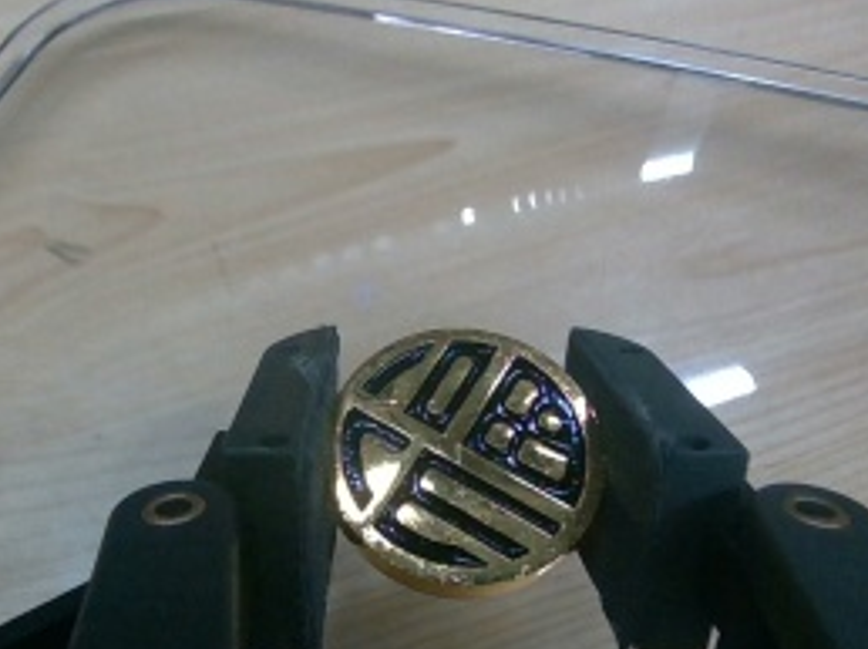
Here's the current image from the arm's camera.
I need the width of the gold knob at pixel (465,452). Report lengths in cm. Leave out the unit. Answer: 3.1
